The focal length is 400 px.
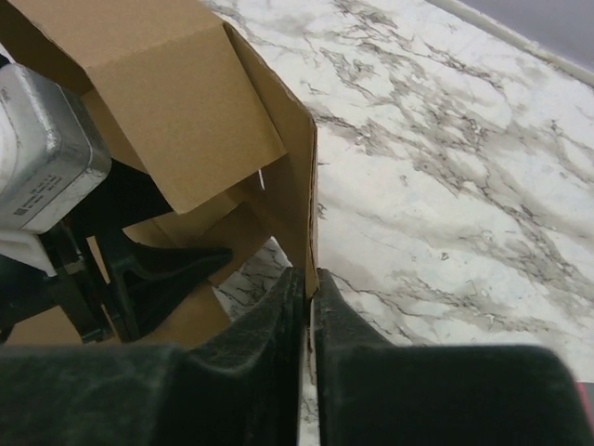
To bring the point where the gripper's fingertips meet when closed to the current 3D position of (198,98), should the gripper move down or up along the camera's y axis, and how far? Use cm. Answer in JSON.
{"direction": "up", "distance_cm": 6.8}

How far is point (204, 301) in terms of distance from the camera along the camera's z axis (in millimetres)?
301

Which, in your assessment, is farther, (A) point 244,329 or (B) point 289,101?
(B) point 289,101

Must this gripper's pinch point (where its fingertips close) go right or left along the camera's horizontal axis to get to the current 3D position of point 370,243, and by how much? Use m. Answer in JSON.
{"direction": "right", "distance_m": 0.056}

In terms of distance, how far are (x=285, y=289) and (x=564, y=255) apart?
0.300 metres

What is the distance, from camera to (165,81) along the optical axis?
154 mm

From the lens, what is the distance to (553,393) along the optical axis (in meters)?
0.030

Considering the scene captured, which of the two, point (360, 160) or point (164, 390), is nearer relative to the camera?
point (164, 390)

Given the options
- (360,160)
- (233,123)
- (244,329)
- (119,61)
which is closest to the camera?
(244,329)

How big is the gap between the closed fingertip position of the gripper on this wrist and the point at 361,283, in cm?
16.8

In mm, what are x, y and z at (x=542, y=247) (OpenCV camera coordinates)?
(204, 20, 320)

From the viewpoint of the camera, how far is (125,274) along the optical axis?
19.9cm

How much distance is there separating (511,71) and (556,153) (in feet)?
0.389

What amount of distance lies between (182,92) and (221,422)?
139 millimetres

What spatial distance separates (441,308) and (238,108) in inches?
8.51

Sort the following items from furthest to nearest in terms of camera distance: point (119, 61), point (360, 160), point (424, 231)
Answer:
point (360, 160) → point (424, 231) → point (119, 61)

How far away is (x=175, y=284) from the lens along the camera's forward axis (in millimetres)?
246

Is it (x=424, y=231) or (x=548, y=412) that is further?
(x=424, y=231)

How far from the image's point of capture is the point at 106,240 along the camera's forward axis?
177 mm

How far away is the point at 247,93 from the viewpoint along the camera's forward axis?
169 millimetres

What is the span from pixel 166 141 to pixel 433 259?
0.773ft

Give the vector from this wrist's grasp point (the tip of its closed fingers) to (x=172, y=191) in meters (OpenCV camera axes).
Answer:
(-0.052, -0.032, 0.007)

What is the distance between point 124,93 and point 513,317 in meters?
0.291

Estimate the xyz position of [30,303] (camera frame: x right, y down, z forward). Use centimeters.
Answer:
(-12.3, 3.7, 19.3)

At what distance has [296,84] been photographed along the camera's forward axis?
1.379ft

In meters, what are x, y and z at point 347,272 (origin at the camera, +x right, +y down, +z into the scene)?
(0.040, 0.039, 0.313)

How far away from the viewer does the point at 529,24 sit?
1.524 feet
